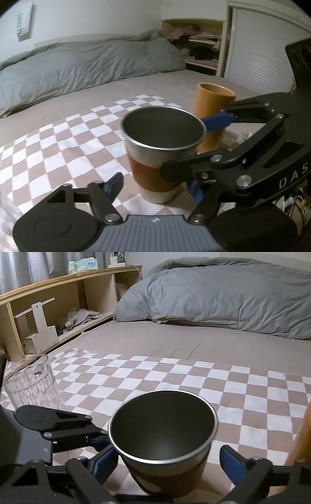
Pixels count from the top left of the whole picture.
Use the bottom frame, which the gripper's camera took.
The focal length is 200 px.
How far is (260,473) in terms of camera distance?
69 millimetres

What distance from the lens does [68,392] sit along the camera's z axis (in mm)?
409

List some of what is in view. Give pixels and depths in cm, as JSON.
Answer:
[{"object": "metal cup", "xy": [163, 443], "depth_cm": 17.2}, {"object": "checked cloth", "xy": [249, 394], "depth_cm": 33.1}, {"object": "grey duvet", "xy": [262, 298], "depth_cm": 82.9}]

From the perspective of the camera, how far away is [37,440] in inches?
5.73

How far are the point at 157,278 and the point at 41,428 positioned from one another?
1093 millimetres

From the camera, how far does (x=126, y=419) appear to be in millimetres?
159

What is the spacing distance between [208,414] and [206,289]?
94.1 cm

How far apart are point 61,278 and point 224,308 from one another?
0.770m

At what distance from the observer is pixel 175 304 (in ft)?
3.184

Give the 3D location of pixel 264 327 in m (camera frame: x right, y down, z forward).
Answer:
(0.499, -0.246, 0.836)

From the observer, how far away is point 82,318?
1.039m

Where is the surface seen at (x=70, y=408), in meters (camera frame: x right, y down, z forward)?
(-0.160, 0.054, 0.358)

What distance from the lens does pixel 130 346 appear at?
79.7 centimetres

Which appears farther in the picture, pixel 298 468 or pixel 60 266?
pixel 60 266

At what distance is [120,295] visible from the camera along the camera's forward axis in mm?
1286

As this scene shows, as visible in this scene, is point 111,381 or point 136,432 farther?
point 111,381

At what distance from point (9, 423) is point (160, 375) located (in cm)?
31.4

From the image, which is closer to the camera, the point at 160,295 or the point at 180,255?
the point at 160,295
